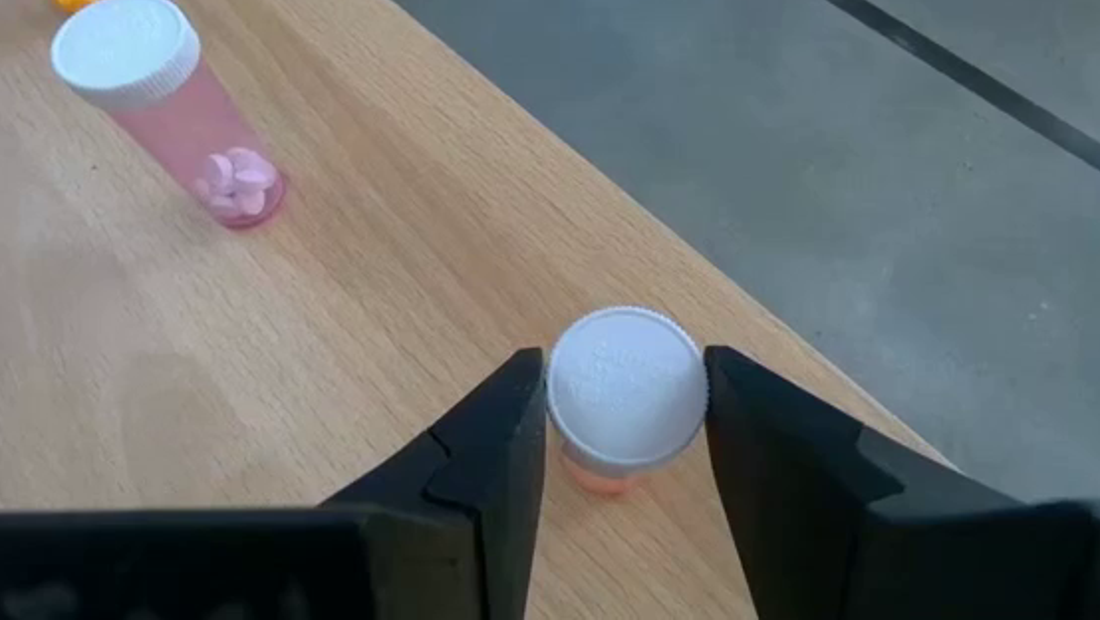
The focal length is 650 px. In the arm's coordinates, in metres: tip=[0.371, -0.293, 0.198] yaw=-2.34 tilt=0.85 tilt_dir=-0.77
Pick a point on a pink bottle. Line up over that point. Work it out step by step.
Pink bottle: pixel (130, 62)
Spot straight below the gripper: (634, 371)
Offset right in the image ≈ -0.099 m
Offset up in the image ≈ 0.060 m
Image right, in the arm's axes = (cos(yaw), sin(yaw)) = (cos(-2.34), sin(-2.34)) = (-0.696, -0.718)
Image up, in the arm's axes = (-sin(yaw), cos(yaw)) = (0.718, -0.696)
Move = offset right × image right + offset up × image up = -0.099 × (-0.696, -0.718) + 0.060 × (0.718, -0.696) = (0.112, 0.029) m
Target = tip + move = (0.371, -0.293) + (0.112, 0.029) = (0.483, -0.264) m
Length of the move = √(0.112² + 0.029²) = 0.116 m
Lined up before moving (within 0.02 m)? 0.116 ≥ 0.02, so no
